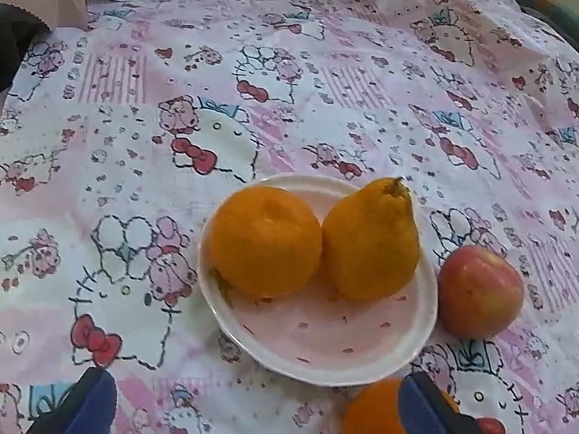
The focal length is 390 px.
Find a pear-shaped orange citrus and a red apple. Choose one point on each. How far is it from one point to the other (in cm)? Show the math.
Pear-shaped orange citrus: at (370, 243), depth ≈ 26.1 cm
Red apple: at (479, 290), depth ≈ 26.8 cm
Offset in the image plane ≈ 10.3 cm
Depth offset = 26.8 - 26.1 = 0.7 cm
Straight-line distance = √(offset in the image plane² + depth offset²) = √(10.3² + 0.7²) = 10.3 cm
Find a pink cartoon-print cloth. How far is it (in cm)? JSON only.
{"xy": [379, 74], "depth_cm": 50.6}
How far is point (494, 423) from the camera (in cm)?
24.3
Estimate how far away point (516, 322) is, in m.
0.317
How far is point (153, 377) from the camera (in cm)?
24.3
